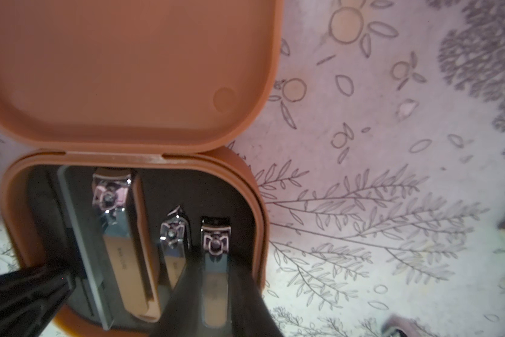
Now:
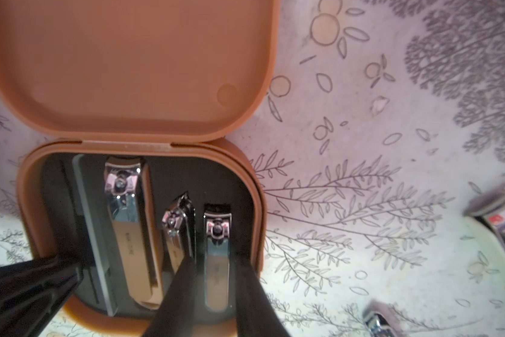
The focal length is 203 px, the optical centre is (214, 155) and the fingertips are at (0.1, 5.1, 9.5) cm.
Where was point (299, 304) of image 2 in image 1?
[312, 318]
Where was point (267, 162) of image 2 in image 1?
[279, 172]
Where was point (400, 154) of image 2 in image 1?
[429, 162]
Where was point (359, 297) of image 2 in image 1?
[378, 312]
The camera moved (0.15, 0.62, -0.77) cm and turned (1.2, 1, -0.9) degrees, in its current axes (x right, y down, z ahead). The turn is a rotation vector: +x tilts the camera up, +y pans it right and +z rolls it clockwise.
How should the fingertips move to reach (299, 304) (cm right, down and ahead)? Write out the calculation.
Match in image 1: (312, 318)
Lens distortion: small
With the camera's turn undone = (312, 318) rotated by (-1.2, -1, 0.9) degrees = (307, 325)
Disparity in y = 325 - 304 = 21 px
Pixels from centre = 325 - 155 = 170 px
Depth = (focal length · move down - pixels from centre · move ahead) / disparity = (203 · 0.62 - 170 · (-0.77)) / 21 = (125.86 - (-130.9)) / 21 = 256.76 / 21 = 12.2 cm
Right of the camera ≈ 5.1 cm
Down from the camera ≈ 8.4 cm
From the fingertips = (right, down, depth) - fingertips = (5.1, 8.4, 12.2) - (0.1, 5.1, 9.5) = (5.0, 3.3, 2.7) cm
Between the fingers? no
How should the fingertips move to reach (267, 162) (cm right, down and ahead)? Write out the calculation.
Match in image 1: (279, 172)
Lens distortion: small
With the camera's turn undone = (279, 172) rotated by (-1.2, -1, 0.9) degrees = (275, 177)
Disparity in y = 177 - 162 = 15 px
Pixels from centre = 177 - 155 = 22 px
Depth = (focal length · move down - pixels from centre · move ahead) / disparity = (203 · 0.62 - 22 · (-0.77)) / 15 = (125.86 - (-16.94)) / 15 = 142.8 / 15 = 9.5 cm
Right of the camera = (x - centre x) · depth / focal length = (267 - 214) · 9.5 / 203 = 2.5 cm
Down from the camera = (y - centre y) · depth / focal length = (162 - 155) · 9.5 / 203 = 0.3 cm
From the fingertips = (right, down, depth) - fingertips = (2.5, 0.3, 9.5) - (0.1, 5.1, 9.5) = (2.4, -4.8, 0.0) cm
Between the fingers? no
